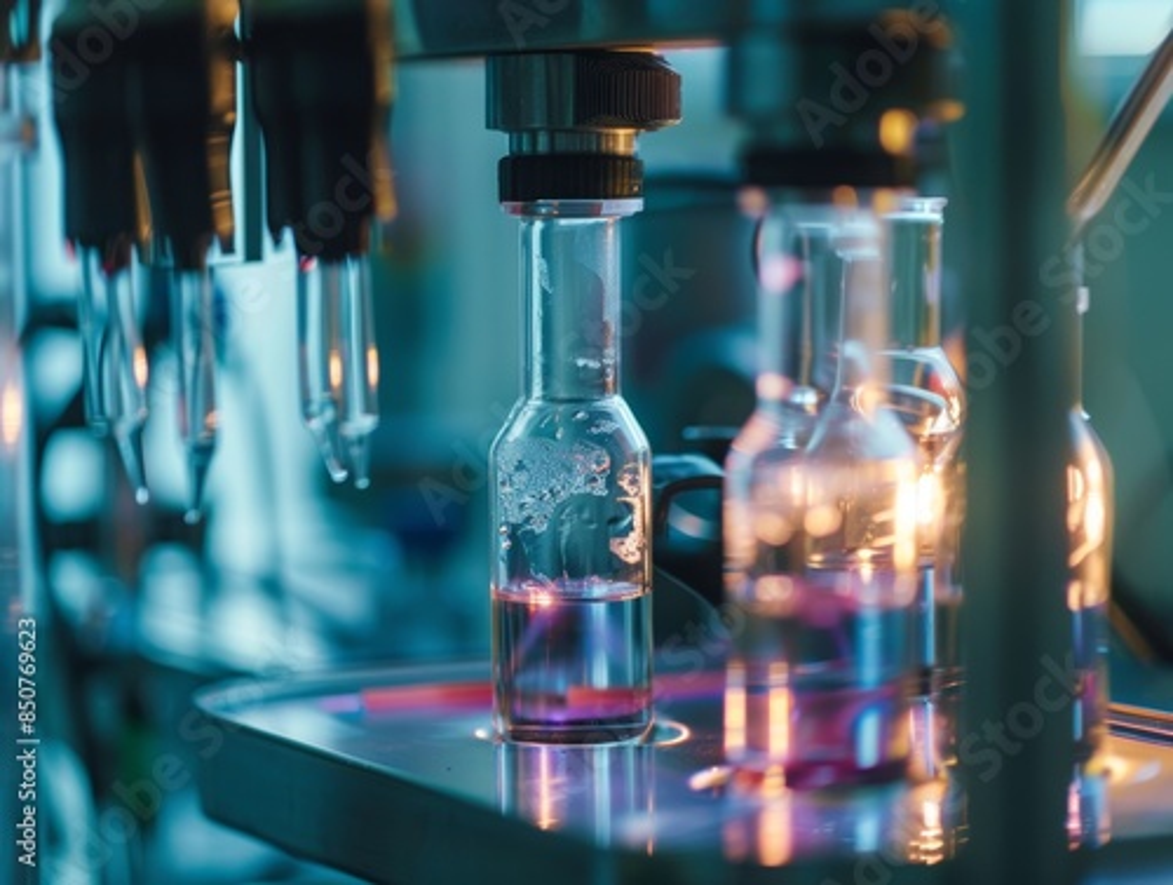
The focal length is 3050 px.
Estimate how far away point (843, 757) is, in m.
0.54
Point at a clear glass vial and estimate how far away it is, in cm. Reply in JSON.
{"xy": [571, 501], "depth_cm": 56.5}
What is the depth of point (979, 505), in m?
0.44
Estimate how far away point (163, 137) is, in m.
0.59
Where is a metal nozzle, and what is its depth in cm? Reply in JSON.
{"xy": [578, 120], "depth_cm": 53.3}
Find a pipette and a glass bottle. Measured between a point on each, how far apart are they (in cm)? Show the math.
Pipette: at (113, 360), depth ≈ 60.8 cm
Glass bottle: at (775, 423), depth ≈ 62.0 cm
Gap in the image plane ≈ 13.3 cm
Depth gap = 62.0 − 60.8 = 1.2 cm
Distance = √(gap in the image plane² + depth gap²) = √(13.3² + 1.2²) = 13.4 cm
